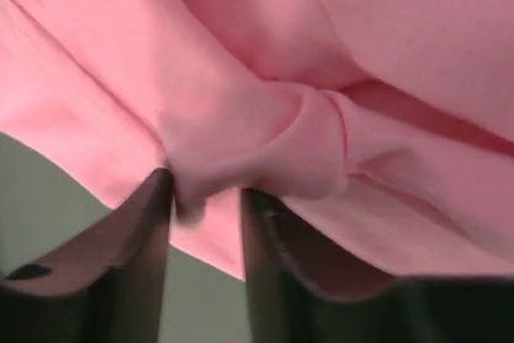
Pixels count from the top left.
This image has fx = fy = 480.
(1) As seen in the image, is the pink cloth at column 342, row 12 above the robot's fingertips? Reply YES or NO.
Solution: YES
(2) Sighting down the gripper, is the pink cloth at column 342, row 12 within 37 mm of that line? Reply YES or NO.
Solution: NO
